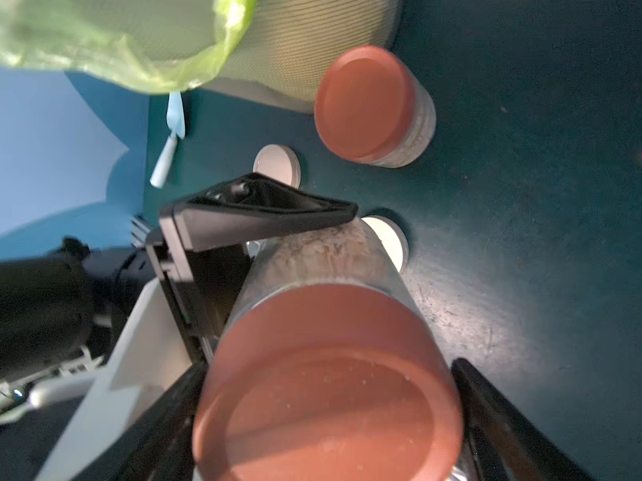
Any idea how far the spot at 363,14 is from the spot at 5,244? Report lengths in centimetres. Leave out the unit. 78.5
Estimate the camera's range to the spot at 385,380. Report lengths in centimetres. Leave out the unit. 6.8
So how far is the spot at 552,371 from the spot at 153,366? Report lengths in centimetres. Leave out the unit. 32.2
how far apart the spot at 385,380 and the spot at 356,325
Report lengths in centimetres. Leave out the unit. 1.4
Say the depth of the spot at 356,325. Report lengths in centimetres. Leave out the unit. 7.0
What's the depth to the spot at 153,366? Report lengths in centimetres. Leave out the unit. 11.5
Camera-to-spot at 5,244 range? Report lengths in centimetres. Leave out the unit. 55.6
